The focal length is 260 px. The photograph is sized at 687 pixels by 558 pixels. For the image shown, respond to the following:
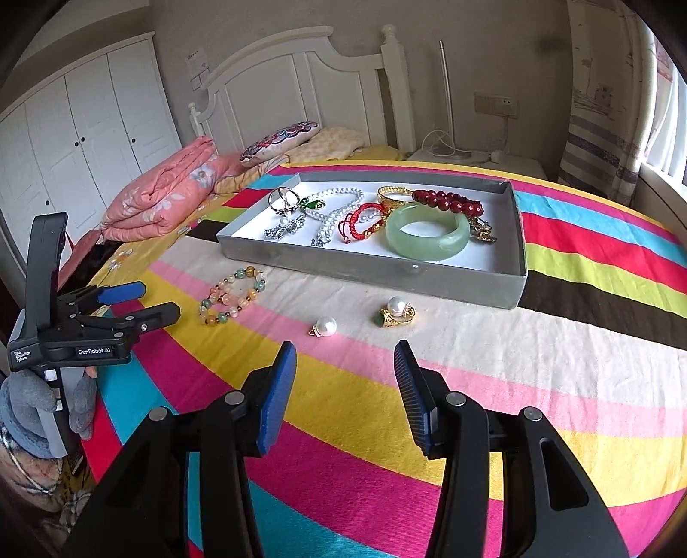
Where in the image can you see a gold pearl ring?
(397,312)

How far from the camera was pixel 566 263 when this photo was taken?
179mm

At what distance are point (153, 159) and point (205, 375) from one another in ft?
7.693

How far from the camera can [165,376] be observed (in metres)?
0.173

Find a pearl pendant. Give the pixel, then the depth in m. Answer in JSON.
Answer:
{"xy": [325, 326], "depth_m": 0.173}

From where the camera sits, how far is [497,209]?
0.824 ft

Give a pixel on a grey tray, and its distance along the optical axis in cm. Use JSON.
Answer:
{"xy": [369, 268], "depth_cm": 19.5}

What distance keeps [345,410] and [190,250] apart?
31.4cm

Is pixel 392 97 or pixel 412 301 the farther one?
pixel 392 97

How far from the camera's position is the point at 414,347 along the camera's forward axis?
16.0 cm

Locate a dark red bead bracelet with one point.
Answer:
[446,201]

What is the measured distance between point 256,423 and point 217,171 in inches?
51.97

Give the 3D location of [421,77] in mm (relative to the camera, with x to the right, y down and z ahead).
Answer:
(303, -821, 784)

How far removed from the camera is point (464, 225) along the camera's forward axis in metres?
0.210

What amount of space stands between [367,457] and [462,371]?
0.073 m

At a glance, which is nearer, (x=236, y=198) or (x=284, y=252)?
(x=284, y=252)

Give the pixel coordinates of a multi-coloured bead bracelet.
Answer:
(227, 297)

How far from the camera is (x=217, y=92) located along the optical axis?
46.90 inches

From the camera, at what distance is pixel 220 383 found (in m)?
0.163

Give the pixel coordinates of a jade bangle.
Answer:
(427, 234)

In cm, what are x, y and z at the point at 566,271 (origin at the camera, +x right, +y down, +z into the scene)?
(19.5, -1.0, 17.2)

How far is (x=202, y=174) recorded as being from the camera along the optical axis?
1.012m

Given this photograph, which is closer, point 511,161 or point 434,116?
point 511,161
